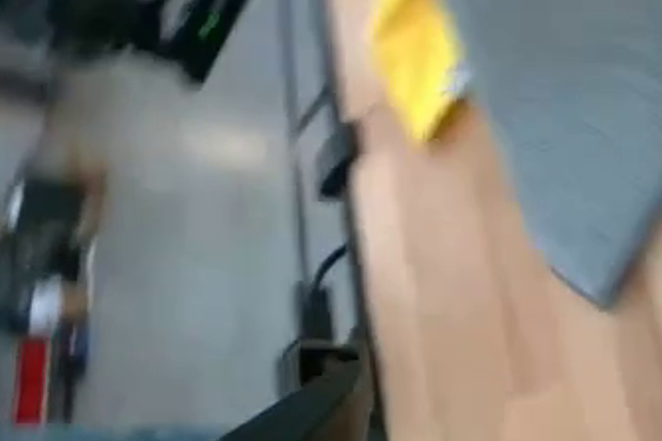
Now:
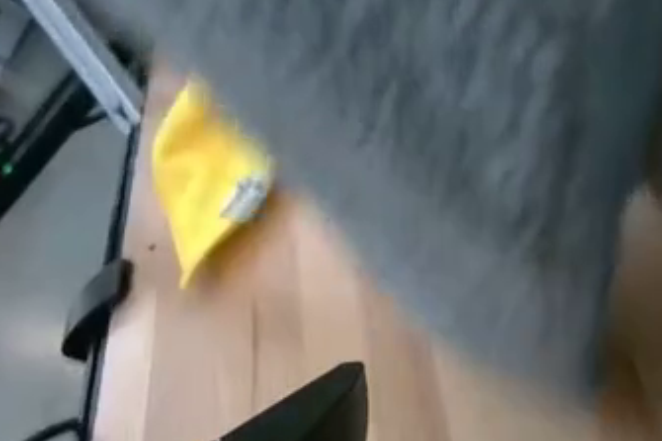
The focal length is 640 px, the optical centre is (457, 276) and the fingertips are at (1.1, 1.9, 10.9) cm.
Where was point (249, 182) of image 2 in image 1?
[459, 66]
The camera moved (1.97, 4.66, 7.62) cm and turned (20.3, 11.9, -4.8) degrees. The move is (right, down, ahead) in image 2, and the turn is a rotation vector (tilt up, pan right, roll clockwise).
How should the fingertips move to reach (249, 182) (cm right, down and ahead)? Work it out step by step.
Same point in image 1: (459, 66)
Lens distortion: small
Without the rotation = (459, 66) rotated by (-20.3, -11.9, 4.8) degrees = (334, 294)
Parallax in y = 294 − 182 = 112 px
Pixels from centre = 294 − 276 = 18 px
Depth = (focal length × move down − pixels from centre × move ahead) / parallax = (640 × 4.66 − 18 × 7.62) / 112 = (2982.4 − 137.16) / 112 = 2845.24 / 112 = 25.4 cm
Right of the camera = (x − centre x) × depth / focal length = (249 − 457) × 25.4 / 640 = -8.3 cm
Down from the camera = (y − centre y) × depth / focal length = (182 − 276) × 25.4 / 640 = -3.7 cm
From the fingertips = (right, down, depth) − fingertips = (-8.3, -3.7, 25.4) − (1.1, 1.9, 10.9) = (-9.4, -5.6, 14.5) cm
Would the fingertips close on that exact spot? no
